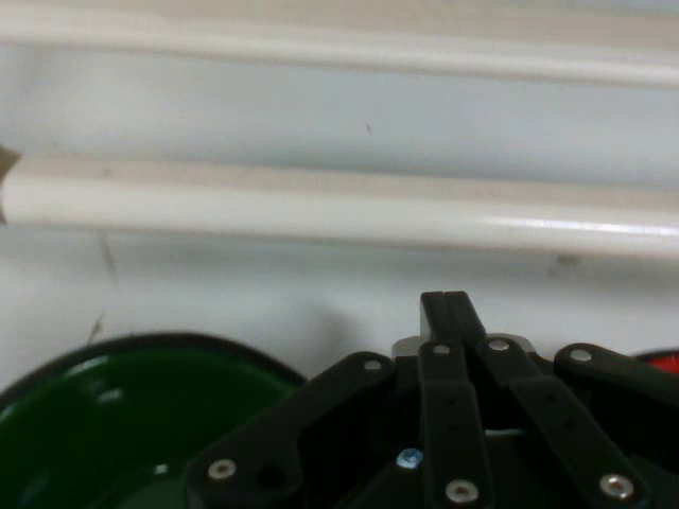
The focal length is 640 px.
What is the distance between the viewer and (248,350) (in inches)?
7.93

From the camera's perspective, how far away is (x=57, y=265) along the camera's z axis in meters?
0.261

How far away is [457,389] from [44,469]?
0.143 metres

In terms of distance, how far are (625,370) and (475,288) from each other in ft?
0.424

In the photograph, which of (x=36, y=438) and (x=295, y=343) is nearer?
(x=36, y=438)

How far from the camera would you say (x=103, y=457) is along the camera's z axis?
211 millimetres

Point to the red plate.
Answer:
[660, 365]

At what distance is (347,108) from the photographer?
285mm

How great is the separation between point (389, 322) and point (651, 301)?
0.359 ft

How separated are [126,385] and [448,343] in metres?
0.107

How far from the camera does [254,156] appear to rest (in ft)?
0.906

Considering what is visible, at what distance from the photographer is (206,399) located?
8.19 inches

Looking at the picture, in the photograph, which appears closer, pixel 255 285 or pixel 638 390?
pixel 638 390

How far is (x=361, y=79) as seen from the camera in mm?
289

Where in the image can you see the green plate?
(117,424)

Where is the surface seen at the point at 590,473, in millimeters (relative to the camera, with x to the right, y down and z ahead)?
(36, 32, 94)

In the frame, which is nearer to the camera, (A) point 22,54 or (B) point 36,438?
(B) point 36,438

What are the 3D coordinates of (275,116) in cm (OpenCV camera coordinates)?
(-2.8, -6.1, 28.2)

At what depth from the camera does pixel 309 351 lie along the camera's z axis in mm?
257
